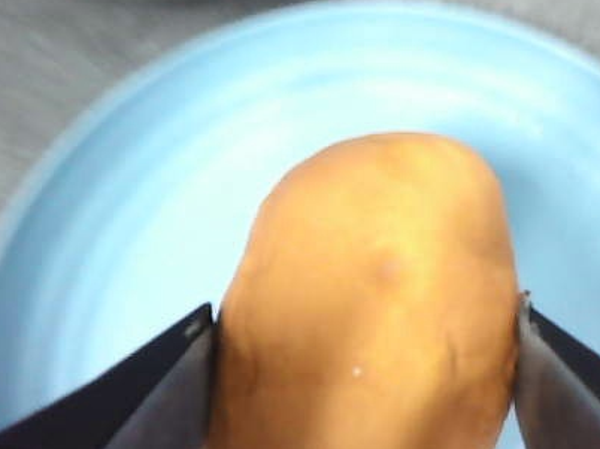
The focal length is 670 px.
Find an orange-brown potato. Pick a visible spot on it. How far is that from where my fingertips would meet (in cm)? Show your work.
Where the fingertips would meet: at (363, 321), depth ≈ 13.4 cm
Orange-brown potato: at (370, 343), depth ≈ 10.3 cm
Ahead = object depth - fingertip depth = 10.3 - 13.4 = -3.1 cm
Right of the fingertips ≈ 0.1 cm
Down from the fingertips ≈ -0.3 cm
Straight-line distance = √(ahead² + right² + down²) = √((-3.1)² + 0.1² + (-0.3)²) = 3.1 cm
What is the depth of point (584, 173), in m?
0.186
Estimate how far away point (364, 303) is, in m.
0.106
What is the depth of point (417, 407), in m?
0.101
